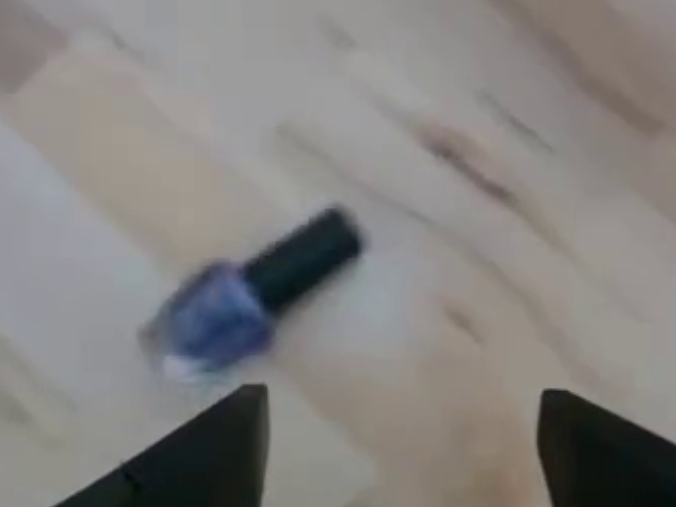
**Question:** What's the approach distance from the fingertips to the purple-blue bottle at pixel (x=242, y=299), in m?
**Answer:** 0.065 m.

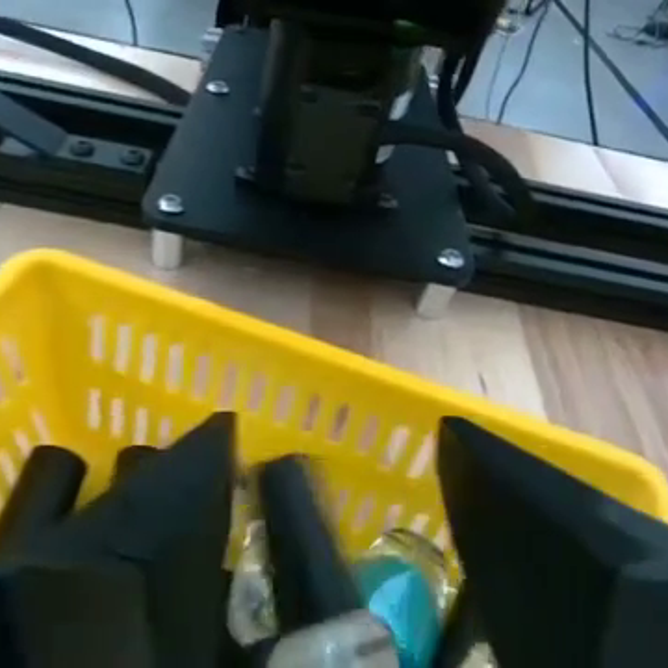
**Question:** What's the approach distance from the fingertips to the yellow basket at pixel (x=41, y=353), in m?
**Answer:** 0.041 m.

